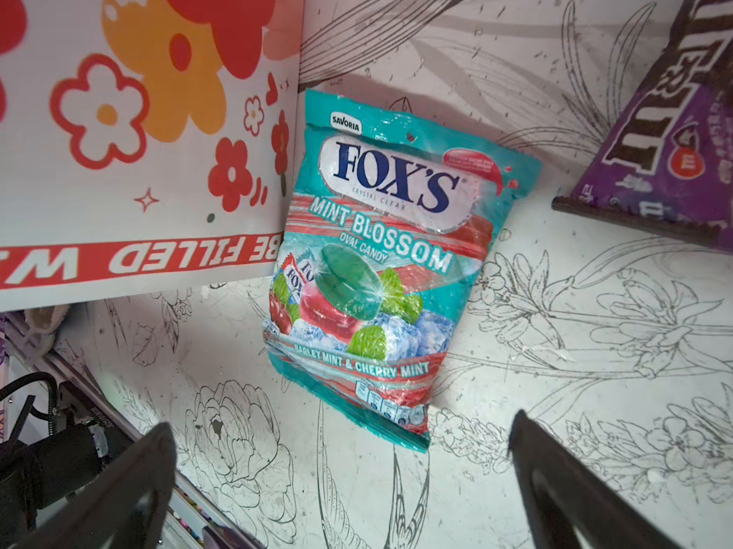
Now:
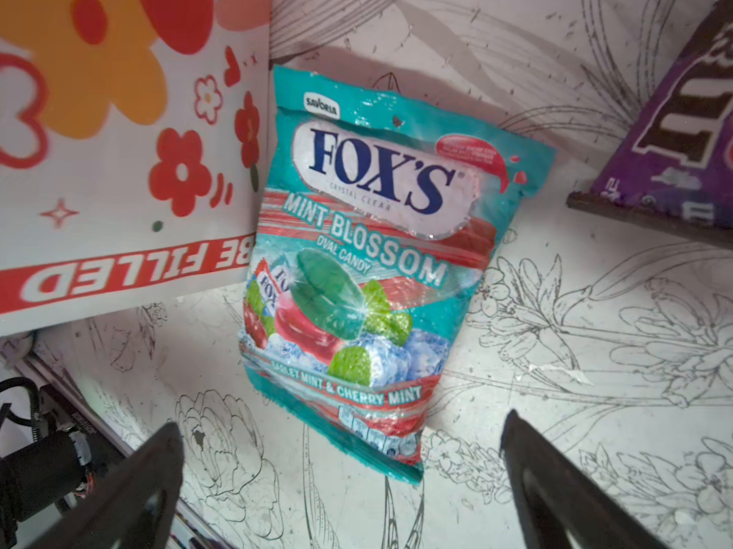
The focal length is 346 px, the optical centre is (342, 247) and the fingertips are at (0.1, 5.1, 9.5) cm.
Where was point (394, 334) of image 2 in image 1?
[407, 314]
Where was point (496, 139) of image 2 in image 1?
[493, 153]
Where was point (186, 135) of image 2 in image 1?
[236, 144]
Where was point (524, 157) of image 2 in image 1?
[516, 167]
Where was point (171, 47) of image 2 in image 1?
[231, 73]
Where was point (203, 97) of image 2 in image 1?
[250, 114]
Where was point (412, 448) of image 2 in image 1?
[420, 419]
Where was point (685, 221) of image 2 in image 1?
[642, 217]
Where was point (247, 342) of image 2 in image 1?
[271, 330]
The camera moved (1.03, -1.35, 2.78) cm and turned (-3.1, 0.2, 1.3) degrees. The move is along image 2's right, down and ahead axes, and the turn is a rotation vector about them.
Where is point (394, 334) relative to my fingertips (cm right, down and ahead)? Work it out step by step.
Match in image 1: (407, 314)
Lens distortion: small
With the camera's turn undone = (407, 314) rotated by (3.1, -0.2, -1.3) degrees = (406, 293)
Shift in y = 293 - 334 = -41 px
Pixels from centre = 293 - 247 = 46 px
Depth = (focal length * move down - pixels from centre * move ahead) / shift = (346 * (-1.35) - 46 * 2.78) / (-41) = (-467.1 - 127.88) / (-41) = -594.98 / (-41) = 14.5 cm
Right of the camera ~ 2.2 cm
Down from the camera ~ 3.4 cm
Offset = (right, down, depth) - fingertips = (2.2, 3.4, 14.5) - (0.1, 5.1, 9.5) = (2.1, -1.7, 5.0) cm
If I closed now, would that point be between the fingertips? no
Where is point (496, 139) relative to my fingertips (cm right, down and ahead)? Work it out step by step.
Match in image 1: (493, 153)
Lens distortion: small
With the camera's turn undone = (493, 153) rotated by (3.1, -0.2, -1.3) degrees = (492, 129)
Shift in y = 129 - 139 = -10 px
Pixels from centre = 129 - 247 = -118 px
Depth = (focal length * move down - pixels from centre * move ahead) / shift = (346 * (-1.35) - (-118) * 2.78) / (-10) = (-467.1 - (-328.04)) / (-10) = -139.06 / (-10) = 13.9 cm
Right of the camera ~ 6.2 cm
Down from the camera ~ -4.0 cm
Offset = (right, down, depth) - fingertips = (6.2, -4.0, 13.9) - (0.1, 5.1, 9.5) = (6.1, -9.1, 4.4) cm
If I closed now, would that point be between the fingertips? no
